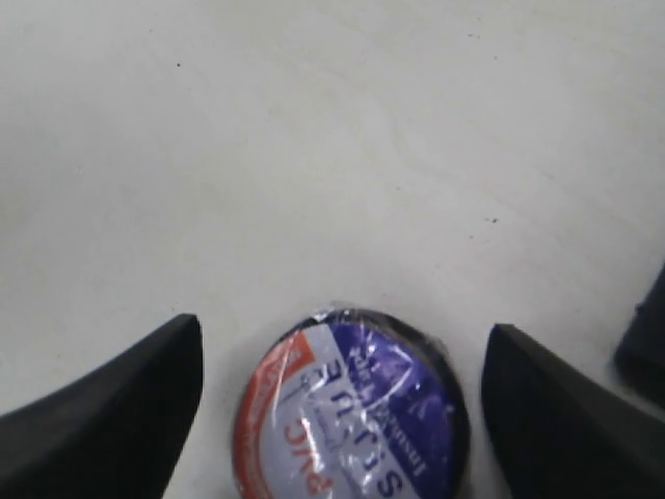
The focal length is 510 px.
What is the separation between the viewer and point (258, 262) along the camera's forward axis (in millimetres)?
155

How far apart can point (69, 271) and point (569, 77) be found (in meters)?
0.171

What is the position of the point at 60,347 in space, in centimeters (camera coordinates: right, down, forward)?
(-8.2, 3.6, 15.7)

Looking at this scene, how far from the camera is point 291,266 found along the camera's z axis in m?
0.152

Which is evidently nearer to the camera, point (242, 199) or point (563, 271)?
point (563, 271)

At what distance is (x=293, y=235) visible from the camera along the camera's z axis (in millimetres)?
156

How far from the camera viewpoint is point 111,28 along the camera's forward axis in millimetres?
221

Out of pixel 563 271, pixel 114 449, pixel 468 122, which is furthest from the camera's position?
pixel 468 122

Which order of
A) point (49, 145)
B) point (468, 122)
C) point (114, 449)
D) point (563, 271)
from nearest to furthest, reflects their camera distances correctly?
point (114, 449), point (563, 271), point (468, 122), point (49, 145)

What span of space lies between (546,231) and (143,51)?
6.59 inches

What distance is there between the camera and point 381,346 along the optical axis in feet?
0.338

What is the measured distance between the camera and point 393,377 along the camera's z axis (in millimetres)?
100

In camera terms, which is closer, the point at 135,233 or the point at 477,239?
the point at 477,239

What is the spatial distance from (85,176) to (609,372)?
0.175 metres

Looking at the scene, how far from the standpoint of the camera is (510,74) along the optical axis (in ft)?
0.541

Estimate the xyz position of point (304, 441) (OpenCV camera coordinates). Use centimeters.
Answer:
(-0.5, 4.1, 9.8)

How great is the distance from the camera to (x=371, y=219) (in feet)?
0.501

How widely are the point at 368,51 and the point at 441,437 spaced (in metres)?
0.134

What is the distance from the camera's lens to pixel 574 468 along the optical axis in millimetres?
80

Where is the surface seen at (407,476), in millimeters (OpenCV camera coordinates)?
(14, 45, 93)

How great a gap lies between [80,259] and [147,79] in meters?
0.076

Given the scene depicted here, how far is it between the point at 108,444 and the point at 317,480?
0.128 ft

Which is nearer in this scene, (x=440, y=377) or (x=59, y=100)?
(x=440, y=377)
